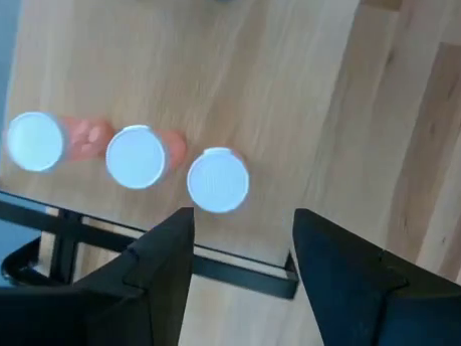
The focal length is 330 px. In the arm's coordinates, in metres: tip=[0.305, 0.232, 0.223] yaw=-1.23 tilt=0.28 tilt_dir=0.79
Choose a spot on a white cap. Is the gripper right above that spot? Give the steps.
White cap: pixel (219, 175)
Spot straight below the gripper: (255, 186)
Offset right in the picture ≈ -0.013 m
Offset up in the picture ≈ 0.013 m
Picture right, in the arm's axes = (cos(yaw), sin(yaw)) = (cos(-1.23), sin(-1.23)) = (0.334, -0.942)
Picture up, in the arm's axes = (-sin(yaw), cos(yaw)) = (0.942, 0.334)
Move = offset right · picture right + offset up · picture up = -0.013 · (0.334, -0.942) + 0.013 · (0.942, 0.334) = (0.008, 0.017) m
New position = tip + move = (0.305, 0.232) + (0.008, 0.017) = (0.313, 0.249) m
Distance to move = √(0.008² + 0.017²) = 0.019 m
Lined up (within 0.02 m)? 0.019 < 0.02, so yes
